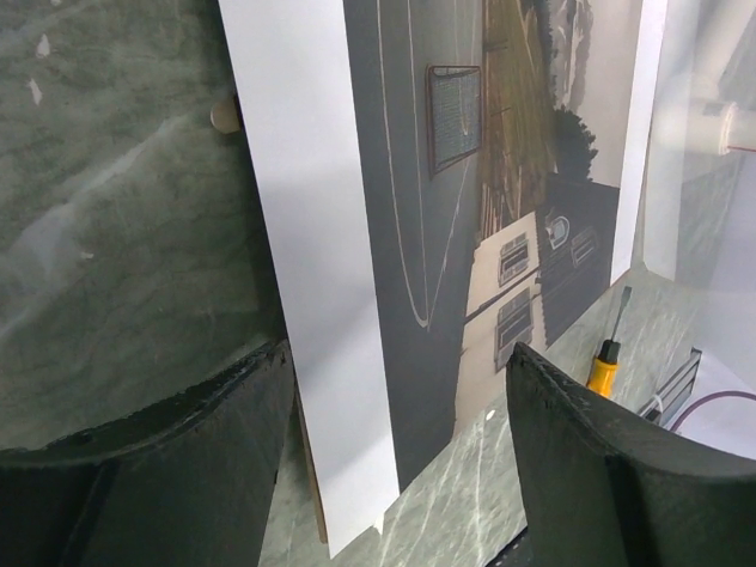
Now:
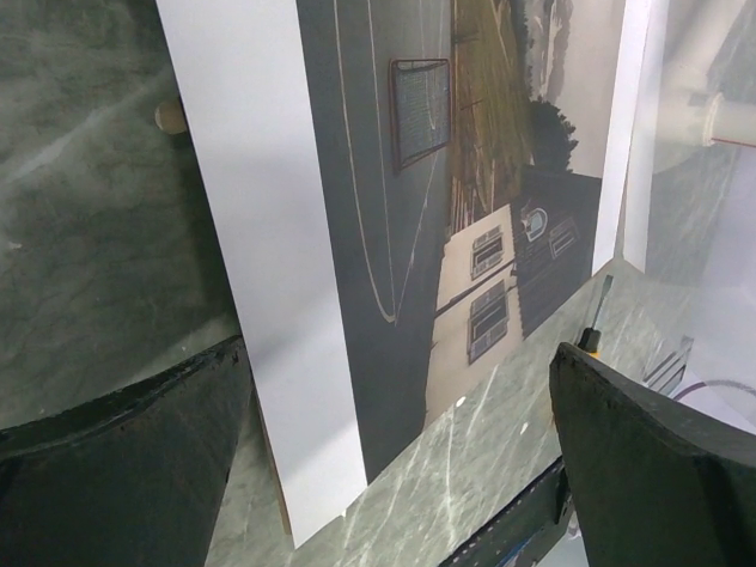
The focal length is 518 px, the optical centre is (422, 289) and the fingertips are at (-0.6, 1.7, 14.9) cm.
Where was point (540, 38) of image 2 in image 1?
[563, 48]
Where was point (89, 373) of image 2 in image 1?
[150, 386]
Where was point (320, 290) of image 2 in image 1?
[361, 304]
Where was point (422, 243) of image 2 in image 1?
[454, 248]
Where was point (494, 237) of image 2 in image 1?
[520, 244]
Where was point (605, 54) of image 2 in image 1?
[623, 65]
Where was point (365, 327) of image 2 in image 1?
[400, 331]
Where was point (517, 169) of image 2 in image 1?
[542, 176]
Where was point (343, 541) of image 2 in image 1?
[380, 560]
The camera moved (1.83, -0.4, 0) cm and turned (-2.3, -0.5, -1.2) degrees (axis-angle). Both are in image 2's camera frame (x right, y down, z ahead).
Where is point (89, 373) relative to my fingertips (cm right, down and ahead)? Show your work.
In image 1: (150, 386)
Lens distortion: small
Without the rotation = (150, 386) rotated by (2.3, 0.5, 1.2) degrees = (156, 359)
Shift in x = 156 - 89 = 67 px
Pixels from centre = 156 - 422 = -266 px
Depth = (focal length * move right - pixels from centre * move ahead) / shift = (518 * 1.83 - (-266) * 0) / 67 = (947.94 - 0) / 67 = 947.94 / 67 = 14.1 cm
Right of the camera = (x - centre x) * depth / focal length = (89 - 422) * 14.1 / 518 = -9.1 cm
Down from the camera = (y - centre y) * depth / focal length = (373 - 289) * 14.1 / 518 = 2.3 cm
Offset = (right, down, depth) - fingertips = (-9.1, 2.3, 14.1) - (-0.6, 1.7, 14.9) = (-8.5, 0.6, -0.8) cm
Would the fingertips close on that exact spot? no
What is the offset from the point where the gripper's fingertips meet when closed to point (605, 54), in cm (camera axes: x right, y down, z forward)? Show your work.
In image 1: (623, 65)
Lens distortion: small
Without the rotation = (623, 65) rotated by (2.3, 0.5, 1.2) degrees = (637, 43)
Shift in x = 637 - 605 = 32 px
Pixels from centre = 637 - 422 = 215 px
Depth = (focal length * move right - pixels from centre * move ahead) / shift = (518 * 1.83 - 215 * 0) / 32 = (947.94 - 0) / 32 = 947.94 / 32 = 29.6 cm
Right of the camera ~ 10.6 cm
Down from the camera ~ -13.6 cm
Offset = (right, down, depth) - fingertips = (10.6, -13.6, 29.6) - (-0.6, 1.7, 14.9) = (11.2, -15.3, 14.7) cm
Would the fingertips close on that exact spot? no
